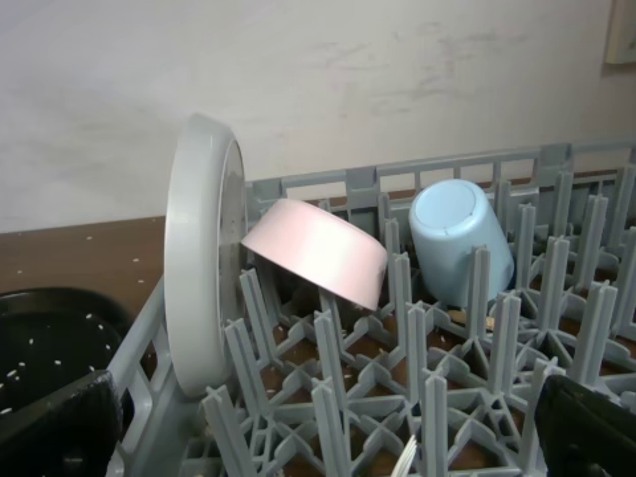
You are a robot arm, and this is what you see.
Tell me how far into the scene the cup at (459, 239) sits, measured from the camera. Report lengths in inches. 11.7
what is distance of the plate at (200, 252) to the camera
Report lengths in inches. 9.2
How far is the bowl at (319, 252) from where the picture was taken? Report lengths in inches. 11.5
Is the gap between the camera and point (425, 223) smaller than 30 in? (Y/N) Y.
Estimate how far from the lens point (298, 354) is. Report lengths in inches. 13.6
Depth estimate for point (451, 441), please. Report lengths in inches. 10.0
Give me the depth of point (127, 130). Report lengths in inches. 23.8
